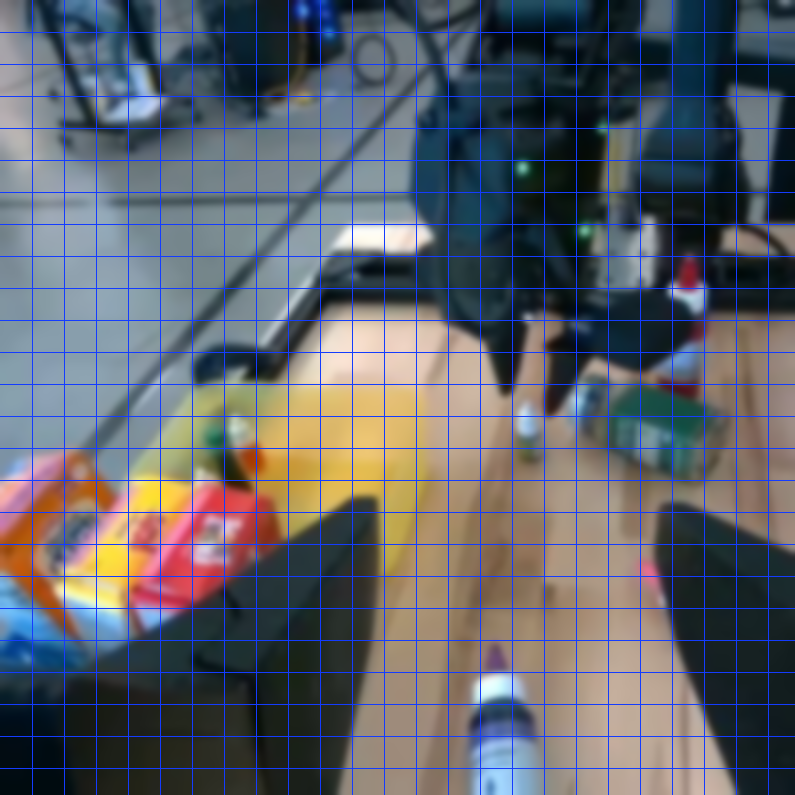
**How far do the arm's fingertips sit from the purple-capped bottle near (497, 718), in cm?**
30.2

